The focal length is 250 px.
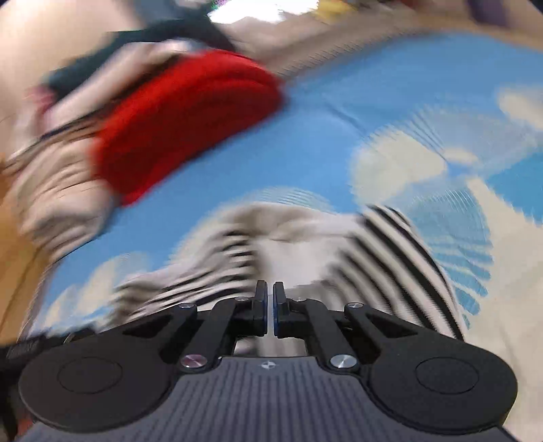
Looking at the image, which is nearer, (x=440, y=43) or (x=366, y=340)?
(x=366, y=340)

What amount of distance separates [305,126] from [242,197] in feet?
0.684

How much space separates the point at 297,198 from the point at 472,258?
0.238 meters

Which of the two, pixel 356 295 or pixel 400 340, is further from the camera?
pixel 356 295

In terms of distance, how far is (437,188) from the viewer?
0.781 feet

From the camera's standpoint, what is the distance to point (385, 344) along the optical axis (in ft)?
0.199

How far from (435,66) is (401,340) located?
2.241 feet

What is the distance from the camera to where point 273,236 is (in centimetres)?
28.1

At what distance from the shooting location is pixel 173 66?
1.927 feet

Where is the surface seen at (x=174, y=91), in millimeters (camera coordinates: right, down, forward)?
(-233, -329, 522)

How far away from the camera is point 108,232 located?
68.0cm

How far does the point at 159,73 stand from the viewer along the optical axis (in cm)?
58.8

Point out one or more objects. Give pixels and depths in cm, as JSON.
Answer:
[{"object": "striped garment", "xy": [305, 245], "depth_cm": 25.9}]

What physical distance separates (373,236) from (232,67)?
21.79 inches

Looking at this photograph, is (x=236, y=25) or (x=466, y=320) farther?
(x=236, y=25)

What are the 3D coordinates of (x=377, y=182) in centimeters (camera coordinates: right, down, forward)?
(13.3, -5.6, 29.2)

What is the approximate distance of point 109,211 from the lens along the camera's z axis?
721 mm

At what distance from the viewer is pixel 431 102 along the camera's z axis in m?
0.347
